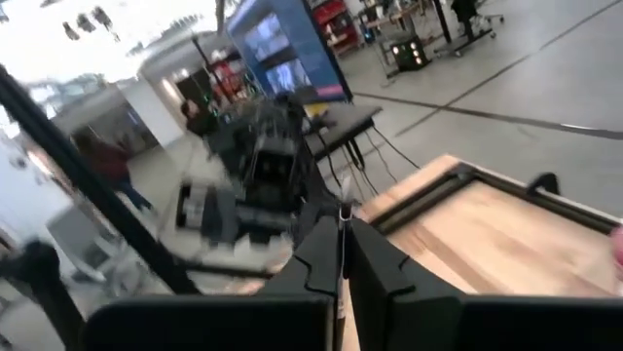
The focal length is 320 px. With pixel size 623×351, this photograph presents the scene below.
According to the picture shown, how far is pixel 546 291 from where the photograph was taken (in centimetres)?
50.2

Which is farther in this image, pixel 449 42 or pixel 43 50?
pixel 449 42

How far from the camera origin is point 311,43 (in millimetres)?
921

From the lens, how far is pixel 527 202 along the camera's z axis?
0.67m

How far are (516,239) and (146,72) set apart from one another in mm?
4982

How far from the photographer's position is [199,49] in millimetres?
4573

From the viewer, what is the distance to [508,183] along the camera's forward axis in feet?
2.36

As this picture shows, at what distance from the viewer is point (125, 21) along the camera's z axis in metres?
4.06

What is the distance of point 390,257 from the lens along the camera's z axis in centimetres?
7.5

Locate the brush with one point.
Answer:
(345,212)

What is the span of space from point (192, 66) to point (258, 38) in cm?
401.2

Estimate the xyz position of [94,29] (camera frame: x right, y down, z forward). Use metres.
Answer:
(-2.732, -1.848, 3.937)

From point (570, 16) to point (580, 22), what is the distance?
1.216 feet

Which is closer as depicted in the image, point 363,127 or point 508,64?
point 363,127

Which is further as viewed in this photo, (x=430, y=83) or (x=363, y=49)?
(x=363, y=49)

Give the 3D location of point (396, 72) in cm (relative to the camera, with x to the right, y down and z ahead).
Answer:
(139.5, -172.7, 522.6)

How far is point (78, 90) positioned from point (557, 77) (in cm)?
552.7

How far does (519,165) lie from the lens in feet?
6.94
